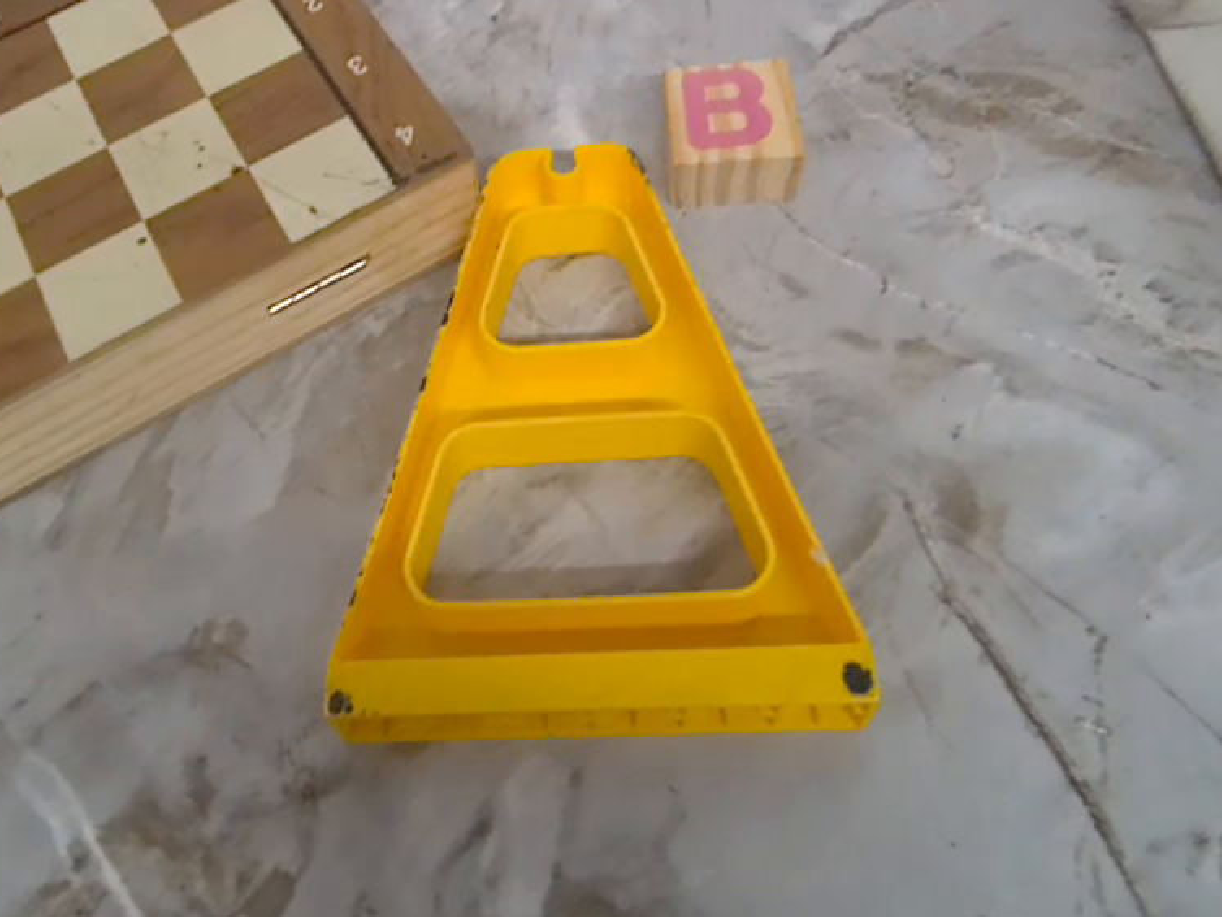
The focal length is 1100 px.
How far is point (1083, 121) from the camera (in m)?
0.263
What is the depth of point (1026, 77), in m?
0.273
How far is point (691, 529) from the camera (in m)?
0.222
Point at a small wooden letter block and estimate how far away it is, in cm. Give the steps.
Location: (735, 137)
Edge pixels: (731, 63), (737, 201)
Apparent span = sqrt((737 - 731)^2 + (201 - 63)^2) = 138 px
Actual span ≈ 3.3 cm
Depth = focal length * actual span / apparent span = 1100 * 3.3 / 138 = 26.3 cm
